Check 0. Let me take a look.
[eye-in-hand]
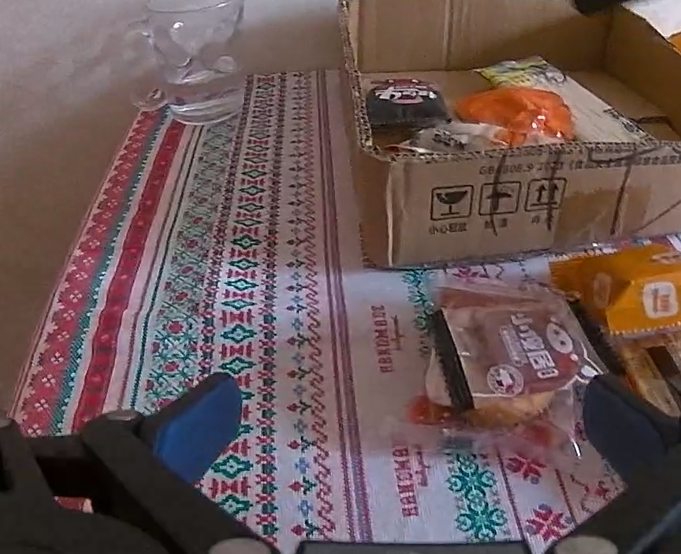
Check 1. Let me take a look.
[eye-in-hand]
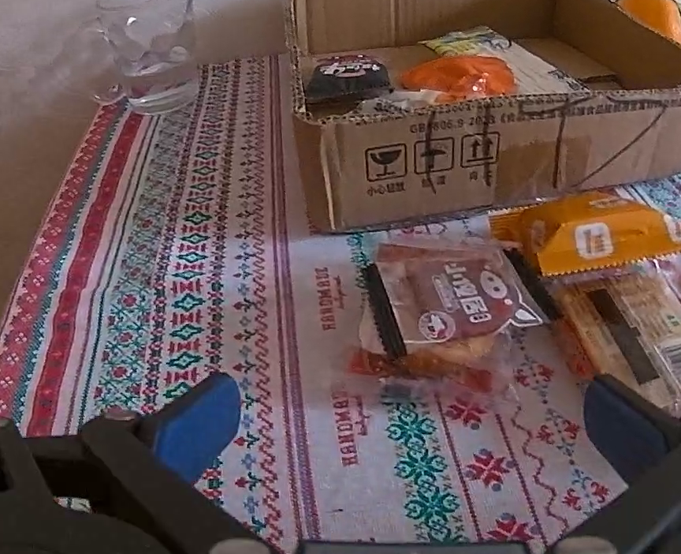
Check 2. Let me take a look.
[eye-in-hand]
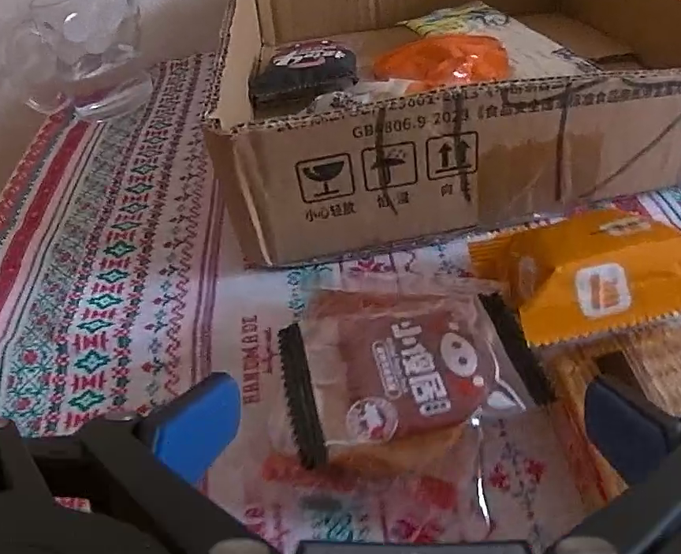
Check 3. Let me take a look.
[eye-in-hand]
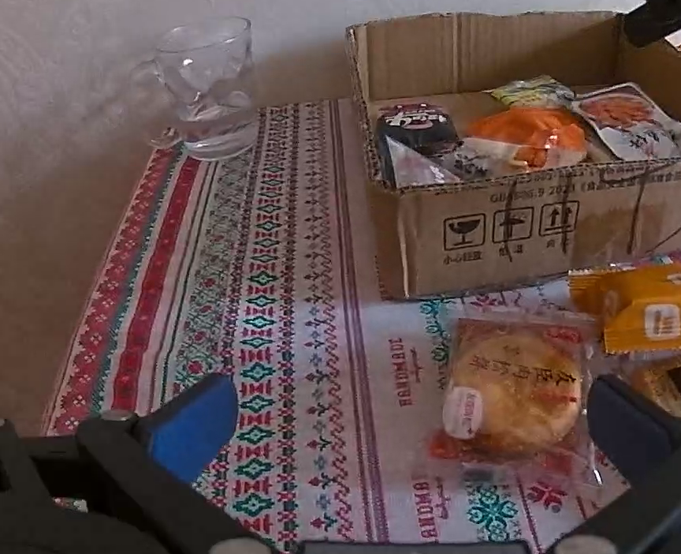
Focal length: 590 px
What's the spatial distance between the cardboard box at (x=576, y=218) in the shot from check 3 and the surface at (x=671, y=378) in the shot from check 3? 9.3cm.
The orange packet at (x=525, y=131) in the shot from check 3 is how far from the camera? 36.2cm.
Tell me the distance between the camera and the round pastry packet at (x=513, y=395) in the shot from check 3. 22.1cm.
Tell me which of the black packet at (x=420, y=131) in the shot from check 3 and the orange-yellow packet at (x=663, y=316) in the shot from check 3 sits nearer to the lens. The orange-yellow packet.
